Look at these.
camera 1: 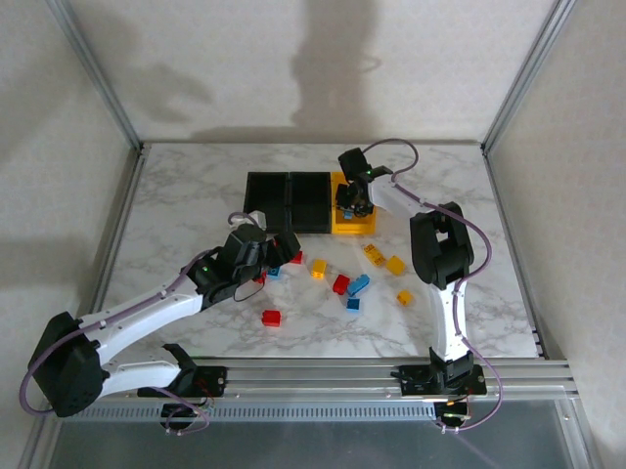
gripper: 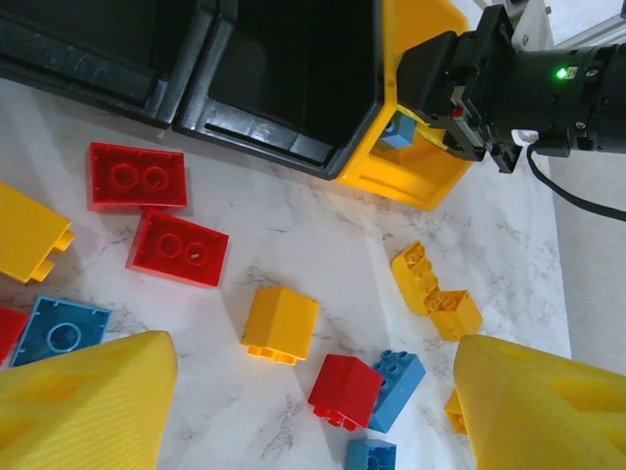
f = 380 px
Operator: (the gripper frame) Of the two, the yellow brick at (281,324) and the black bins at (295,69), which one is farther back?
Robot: black bins
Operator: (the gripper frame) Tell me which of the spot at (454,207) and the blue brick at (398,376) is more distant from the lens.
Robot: spot at (454,207)
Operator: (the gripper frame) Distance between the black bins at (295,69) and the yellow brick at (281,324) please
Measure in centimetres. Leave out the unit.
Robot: 20.4
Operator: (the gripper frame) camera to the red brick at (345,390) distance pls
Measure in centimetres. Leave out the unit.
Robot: 25.5
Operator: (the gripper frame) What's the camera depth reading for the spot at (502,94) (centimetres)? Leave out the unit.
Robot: 22.9
